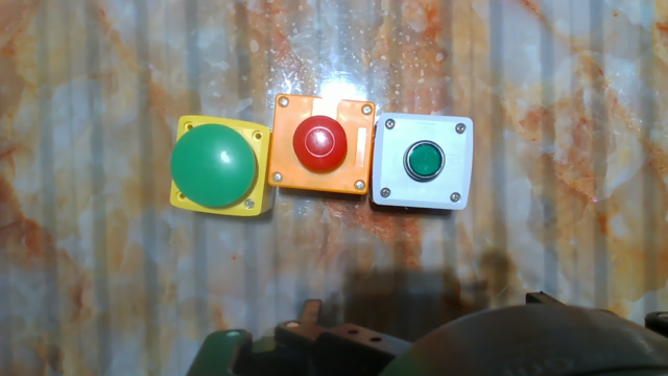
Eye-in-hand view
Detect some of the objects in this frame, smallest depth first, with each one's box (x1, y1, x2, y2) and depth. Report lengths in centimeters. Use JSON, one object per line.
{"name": "yellow box green button", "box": [171, 124, 257, 207], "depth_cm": 34.0}
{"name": "orange box red button", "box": [268, 94, 375, 194], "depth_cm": 34.2}

